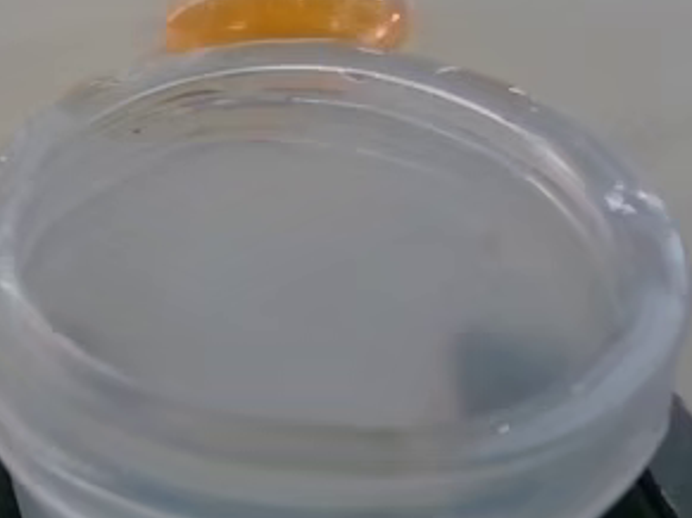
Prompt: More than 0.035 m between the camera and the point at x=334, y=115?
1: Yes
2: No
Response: 1

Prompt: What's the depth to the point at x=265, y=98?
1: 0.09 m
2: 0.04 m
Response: 1

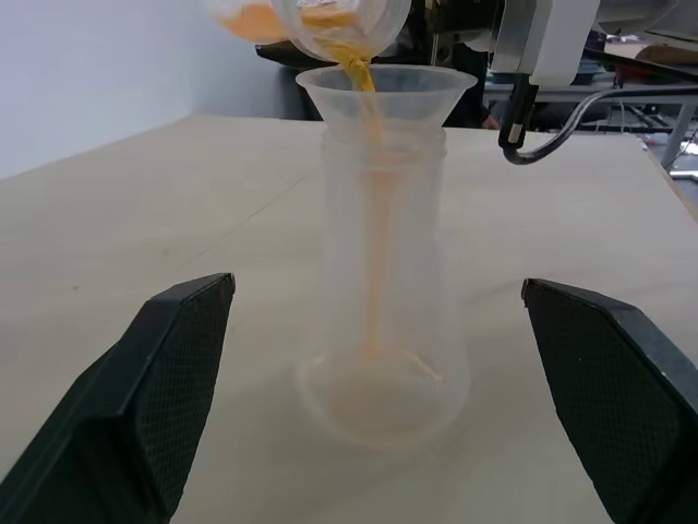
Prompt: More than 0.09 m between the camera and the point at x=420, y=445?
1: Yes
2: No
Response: 1

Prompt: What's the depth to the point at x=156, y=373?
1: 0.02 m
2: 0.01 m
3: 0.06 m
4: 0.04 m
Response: 3

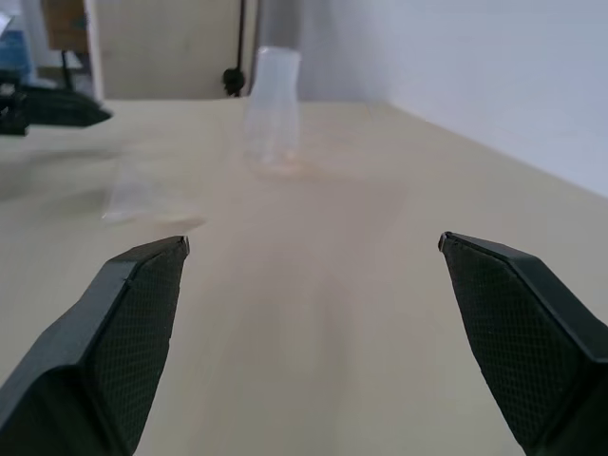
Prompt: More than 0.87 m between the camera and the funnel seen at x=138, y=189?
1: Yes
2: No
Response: 2

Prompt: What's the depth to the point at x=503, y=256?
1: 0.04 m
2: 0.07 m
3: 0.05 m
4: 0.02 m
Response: 2

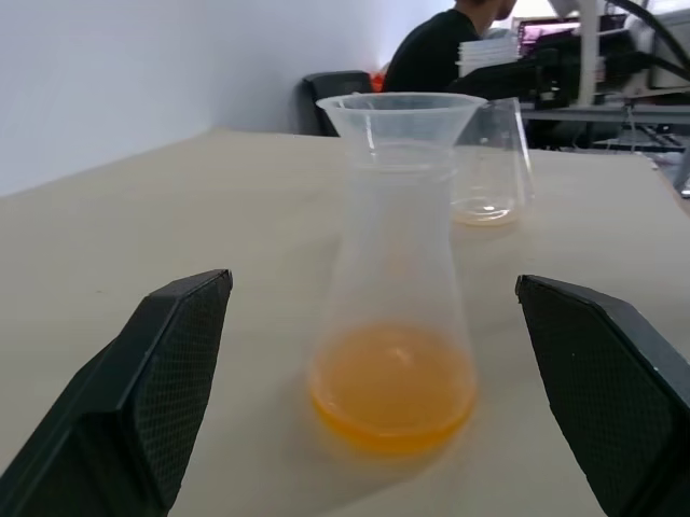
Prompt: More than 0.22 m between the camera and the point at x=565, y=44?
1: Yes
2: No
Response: 1

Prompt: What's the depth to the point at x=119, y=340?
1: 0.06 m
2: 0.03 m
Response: 1

